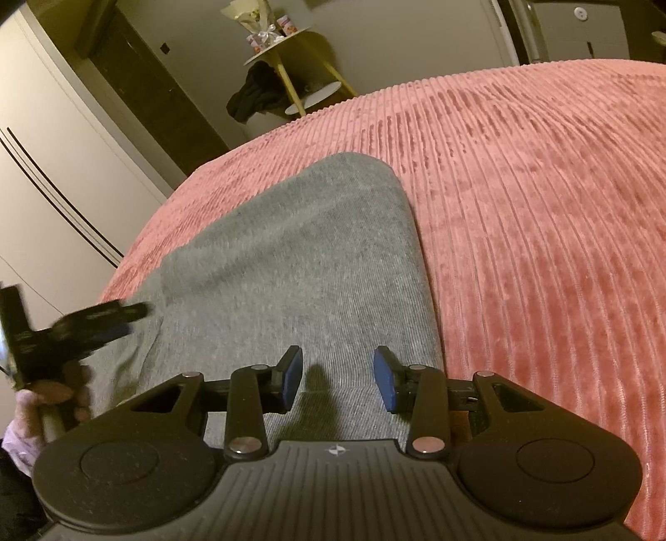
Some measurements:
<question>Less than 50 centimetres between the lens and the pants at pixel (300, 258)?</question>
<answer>yep</answer>
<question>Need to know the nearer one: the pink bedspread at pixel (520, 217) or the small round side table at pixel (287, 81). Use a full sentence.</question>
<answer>Of the pink bedspread at pixel (520, 217) and the small round side table at pixel (287, 81), the lower depth value goes to the pink bedspread.</answer>
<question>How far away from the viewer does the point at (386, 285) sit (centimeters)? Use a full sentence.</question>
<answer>The estimated depth of the point at (386, 285) from the camera is 16.6 centimetres.</answer>
